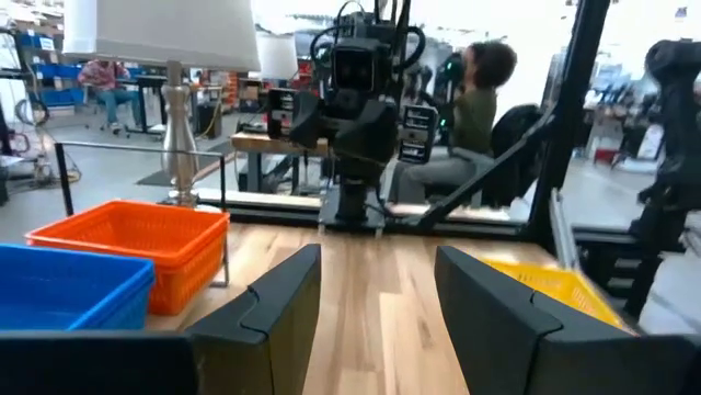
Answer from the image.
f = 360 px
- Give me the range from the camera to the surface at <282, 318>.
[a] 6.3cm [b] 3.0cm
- [a]
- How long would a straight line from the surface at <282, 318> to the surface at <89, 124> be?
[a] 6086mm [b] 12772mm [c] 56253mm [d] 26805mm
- [a]
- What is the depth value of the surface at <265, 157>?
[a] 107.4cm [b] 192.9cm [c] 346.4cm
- [b]
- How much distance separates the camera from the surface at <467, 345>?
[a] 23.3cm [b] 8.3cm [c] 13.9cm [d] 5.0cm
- [b]
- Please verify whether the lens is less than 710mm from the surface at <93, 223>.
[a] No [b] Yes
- [b]
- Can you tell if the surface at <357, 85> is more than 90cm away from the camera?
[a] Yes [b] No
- [b]
